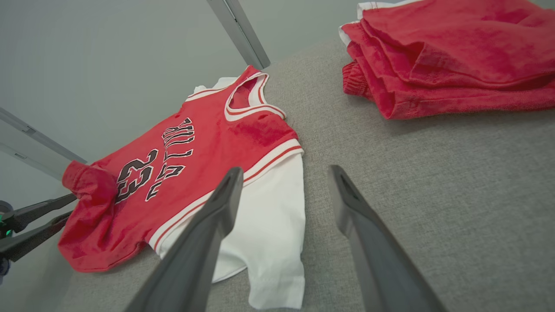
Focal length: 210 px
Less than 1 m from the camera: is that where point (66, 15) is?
yes
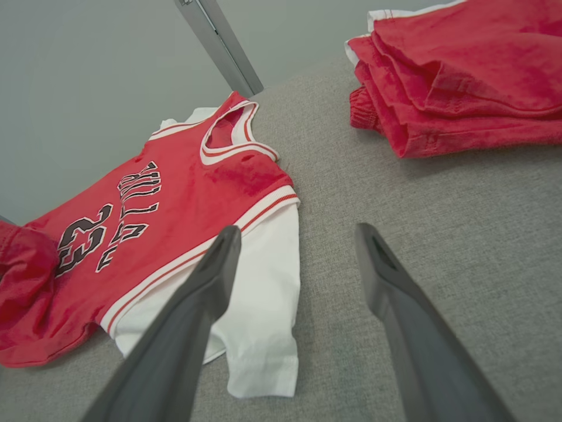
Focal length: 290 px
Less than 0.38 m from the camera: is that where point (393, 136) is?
yes
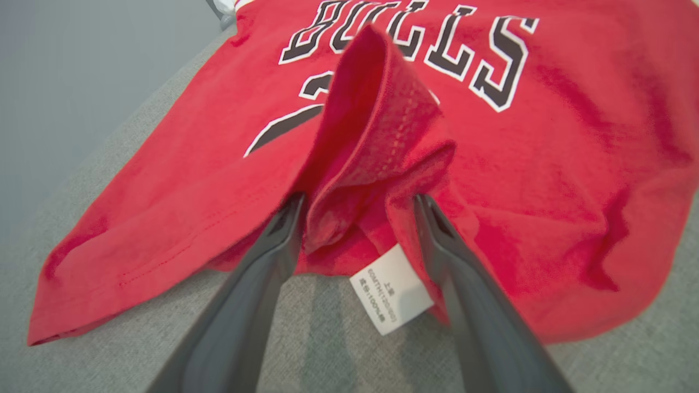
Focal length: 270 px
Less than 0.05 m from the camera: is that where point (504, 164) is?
no
